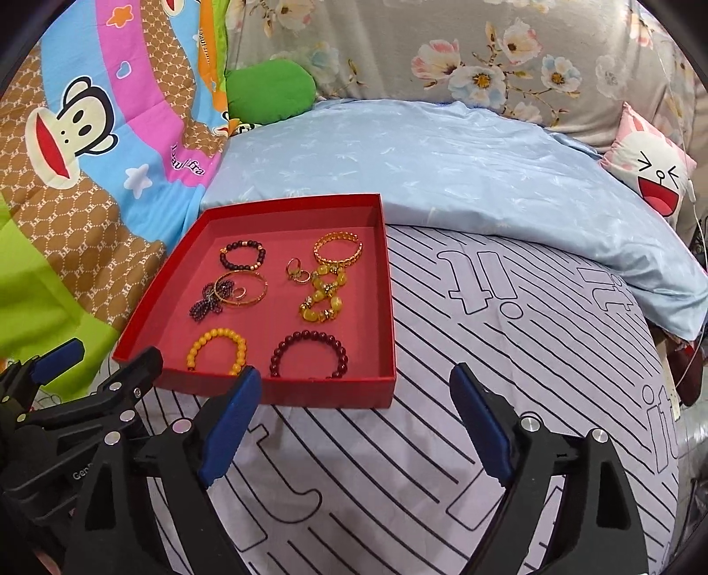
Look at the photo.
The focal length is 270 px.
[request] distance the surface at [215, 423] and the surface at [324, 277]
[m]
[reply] 0.223m.
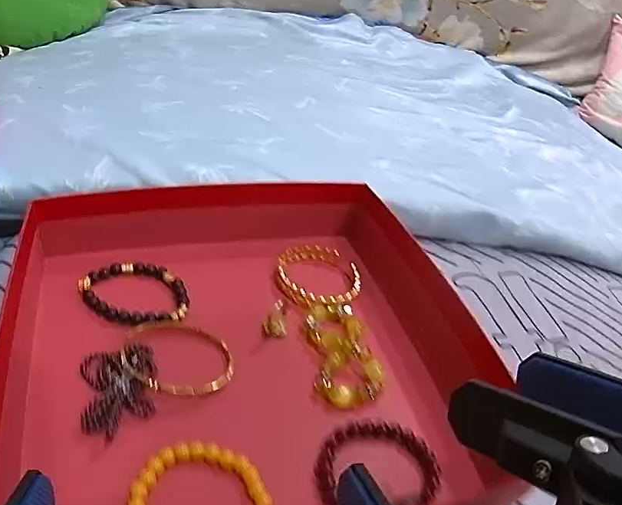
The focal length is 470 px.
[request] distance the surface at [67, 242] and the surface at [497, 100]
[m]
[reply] 0.795m.
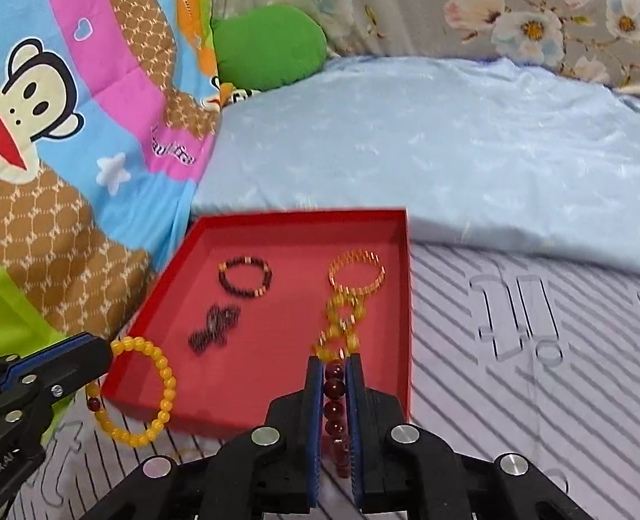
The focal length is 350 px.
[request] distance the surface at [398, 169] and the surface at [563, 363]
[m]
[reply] 0.306m.
